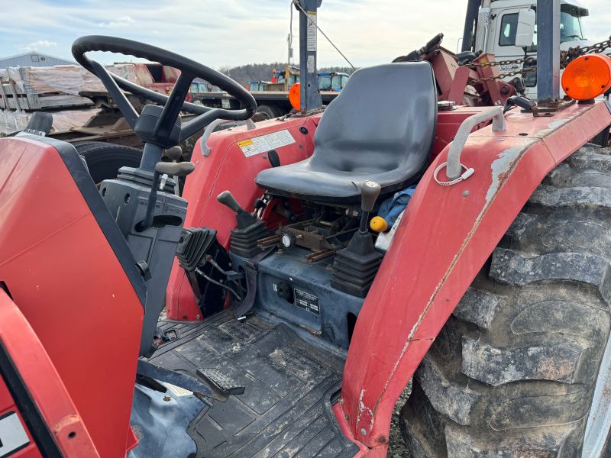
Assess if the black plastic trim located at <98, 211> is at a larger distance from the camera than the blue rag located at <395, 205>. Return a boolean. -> False
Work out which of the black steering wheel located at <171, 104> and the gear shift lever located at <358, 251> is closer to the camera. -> The black steering wheel.
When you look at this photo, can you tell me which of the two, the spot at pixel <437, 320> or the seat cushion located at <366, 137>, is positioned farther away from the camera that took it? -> The seat cushion located at <366, 137>.
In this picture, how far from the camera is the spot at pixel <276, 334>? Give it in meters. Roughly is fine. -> Approximately 1.72 meters.
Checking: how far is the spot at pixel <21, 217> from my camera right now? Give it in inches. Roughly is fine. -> Approximately 41 inches.
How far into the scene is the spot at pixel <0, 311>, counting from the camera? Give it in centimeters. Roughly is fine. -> Approximately 96 centimeters.
